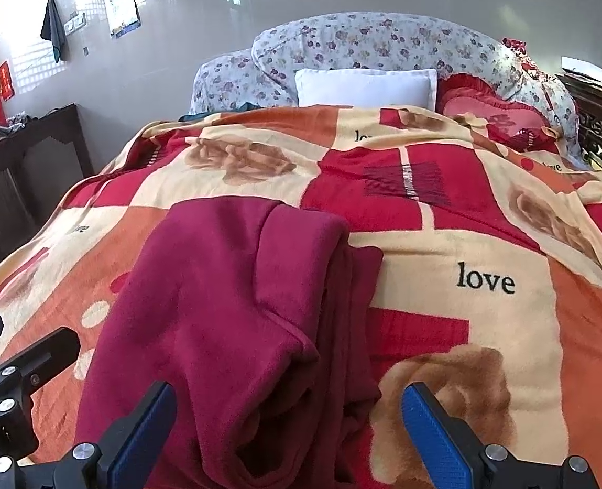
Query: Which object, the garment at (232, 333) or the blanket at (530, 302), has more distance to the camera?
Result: I'd go with the blanket.
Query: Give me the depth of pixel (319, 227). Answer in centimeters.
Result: Pixel (319, 227) sits about 23.1cm away.
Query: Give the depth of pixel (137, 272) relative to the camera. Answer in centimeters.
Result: It's roughly 23.0cm from the lens.
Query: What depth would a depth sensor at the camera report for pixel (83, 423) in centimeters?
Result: Pixel (83, 423) sits about 15.0cm away.
